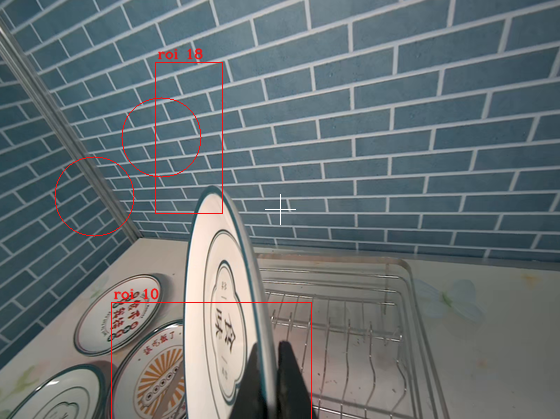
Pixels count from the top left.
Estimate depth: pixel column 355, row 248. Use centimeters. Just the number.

59.7

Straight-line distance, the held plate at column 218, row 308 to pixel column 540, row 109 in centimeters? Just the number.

50.1

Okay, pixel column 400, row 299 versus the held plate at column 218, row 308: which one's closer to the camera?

held plate at column 218, row 308

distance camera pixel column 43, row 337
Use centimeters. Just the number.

55.4

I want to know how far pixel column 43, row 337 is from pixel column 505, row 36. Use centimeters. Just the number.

105.3

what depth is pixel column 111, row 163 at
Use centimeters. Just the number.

70.8

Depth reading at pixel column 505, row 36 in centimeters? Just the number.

33.3

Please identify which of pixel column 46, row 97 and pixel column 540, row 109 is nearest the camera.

pixel column 540, row 109

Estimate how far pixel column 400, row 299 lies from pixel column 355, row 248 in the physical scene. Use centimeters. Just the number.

16.4

